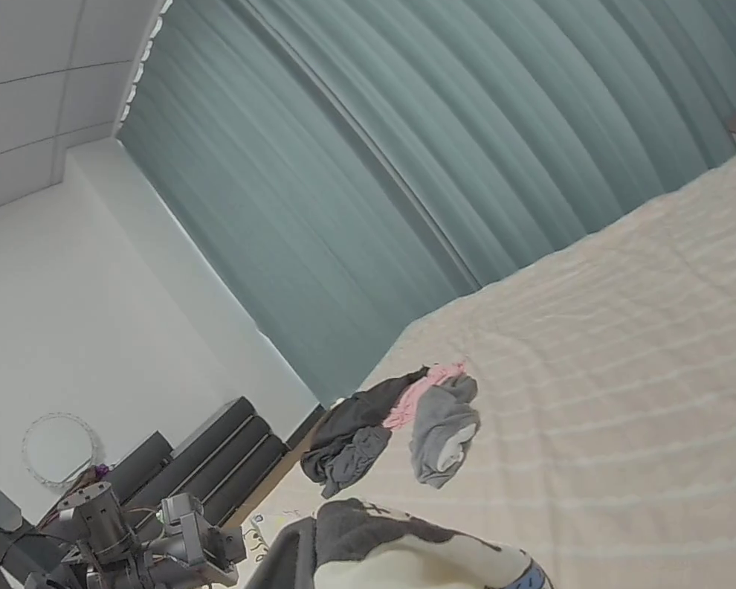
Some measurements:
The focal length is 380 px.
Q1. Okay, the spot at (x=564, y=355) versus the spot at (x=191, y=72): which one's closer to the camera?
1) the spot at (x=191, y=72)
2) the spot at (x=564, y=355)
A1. 2

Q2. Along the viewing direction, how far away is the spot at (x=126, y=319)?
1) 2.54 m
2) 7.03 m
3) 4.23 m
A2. 1

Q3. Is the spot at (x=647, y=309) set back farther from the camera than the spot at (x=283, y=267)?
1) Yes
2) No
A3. 2

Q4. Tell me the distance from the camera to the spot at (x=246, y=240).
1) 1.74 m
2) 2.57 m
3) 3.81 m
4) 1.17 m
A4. 2

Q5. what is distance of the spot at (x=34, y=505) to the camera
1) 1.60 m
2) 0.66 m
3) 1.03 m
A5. 1

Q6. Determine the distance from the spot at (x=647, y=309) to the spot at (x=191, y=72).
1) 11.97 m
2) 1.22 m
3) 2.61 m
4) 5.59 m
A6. 3

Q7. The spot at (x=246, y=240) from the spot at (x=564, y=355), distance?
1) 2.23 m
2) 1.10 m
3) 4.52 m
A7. 1

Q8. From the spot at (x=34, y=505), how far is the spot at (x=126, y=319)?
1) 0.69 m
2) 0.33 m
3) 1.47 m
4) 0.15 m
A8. 3

